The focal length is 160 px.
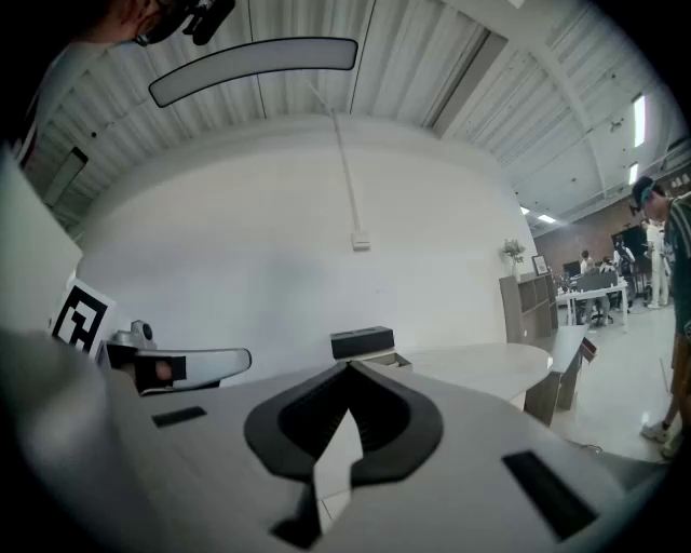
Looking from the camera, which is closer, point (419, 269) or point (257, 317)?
point (257, 317)

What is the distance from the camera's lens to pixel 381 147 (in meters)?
0.974

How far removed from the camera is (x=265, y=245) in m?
0.746

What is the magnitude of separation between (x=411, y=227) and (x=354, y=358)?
29.19 inches

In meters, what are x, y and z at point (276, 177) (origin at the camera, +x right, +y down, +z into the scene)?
(-0.408, -0.592, 0.825)

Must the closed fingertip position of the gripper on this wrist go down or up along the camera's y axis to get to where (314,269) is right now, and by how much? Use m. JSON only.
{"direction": "up", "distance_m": 0.095}

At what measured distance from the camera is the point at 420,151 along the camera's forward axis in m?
1.027

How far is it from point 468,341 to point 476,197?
1102 mm

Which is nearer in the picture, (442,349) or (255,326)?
(255,326)

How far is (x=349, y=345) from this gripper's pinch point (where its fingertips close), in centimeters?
50.4

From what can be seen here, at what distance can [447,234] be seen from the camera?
897 mm

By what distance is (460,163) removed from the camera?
1.082 m

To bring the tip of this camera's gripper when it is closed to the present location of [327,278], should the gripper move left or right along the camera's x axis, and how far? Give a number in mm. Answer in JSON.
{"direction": "left", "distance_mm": 81}

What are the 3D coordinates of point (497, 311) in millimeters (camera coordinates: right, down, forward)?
(1013, 223, 856)

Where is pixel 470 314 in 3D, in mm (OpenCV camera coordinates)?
(733, 216, 822)

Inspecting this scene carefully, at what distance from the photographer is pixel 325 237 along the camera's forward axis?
791 mm

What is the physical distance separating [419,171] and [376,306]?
98.7cm

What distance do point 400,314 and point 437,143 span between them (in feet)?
5.040

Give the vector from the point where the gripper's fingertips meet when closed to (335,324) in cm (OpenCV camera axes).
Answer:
(-4.5, 15.6, 61.4)

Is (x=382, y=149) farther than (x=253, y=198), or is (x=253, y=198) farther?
(x=382, y=149)

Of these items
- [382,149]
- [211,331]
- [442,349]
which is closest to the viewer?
[211,331]

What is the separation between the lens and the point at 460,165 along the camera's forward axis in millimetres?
1074

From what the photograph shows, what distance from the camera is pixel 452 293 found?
0.829 meters

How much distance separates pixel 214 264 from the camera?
0.698 m

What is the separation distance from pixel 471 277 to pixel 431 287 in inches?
12.95

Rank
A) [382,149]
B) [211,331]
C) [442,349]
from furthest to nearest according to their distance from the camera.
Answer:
[382,149]
[442,349]
[211,331]

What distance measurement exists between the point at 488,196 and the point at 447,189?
20.36 inches
